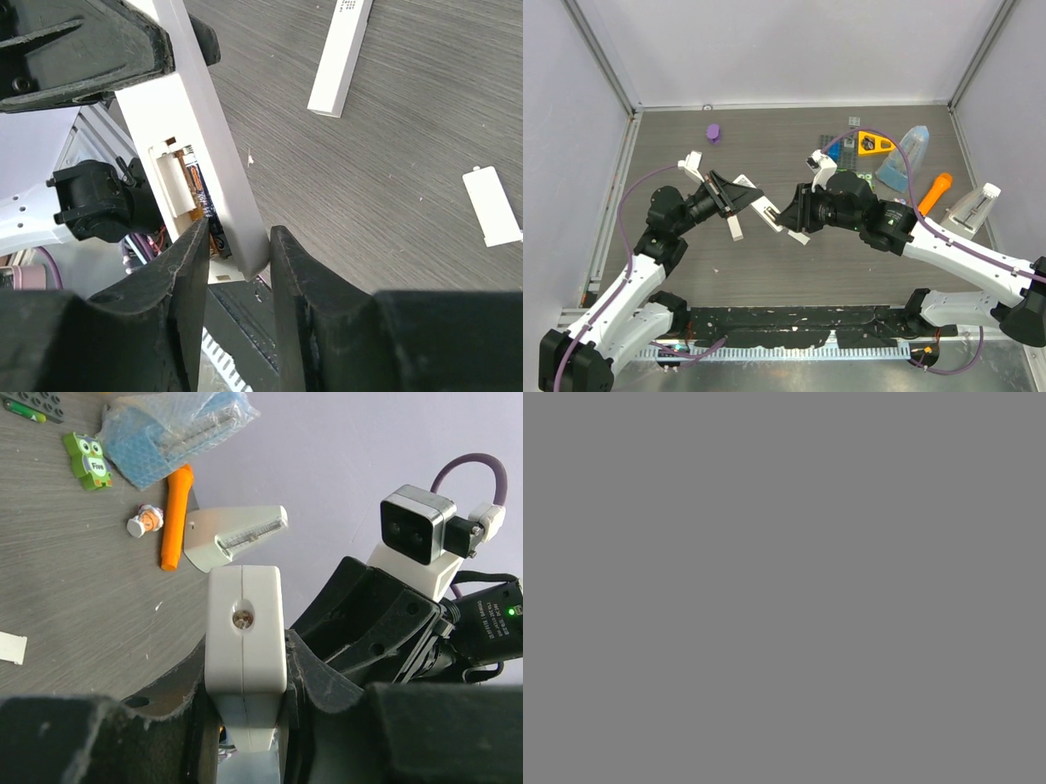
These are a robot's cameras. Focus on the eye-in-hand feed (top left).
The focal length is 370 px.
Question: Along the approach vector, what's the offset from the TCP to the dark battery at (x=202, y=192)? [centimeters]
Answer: 0.6

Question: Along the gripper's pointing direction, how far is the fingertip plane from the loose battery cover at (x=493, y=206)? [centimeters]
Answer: 9.4

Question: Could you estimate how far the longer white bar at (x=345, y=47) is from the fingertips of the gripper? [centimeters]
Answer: 27.9

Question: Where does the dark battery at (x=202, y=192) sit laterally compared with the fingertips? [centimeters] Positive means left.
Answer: 1.4

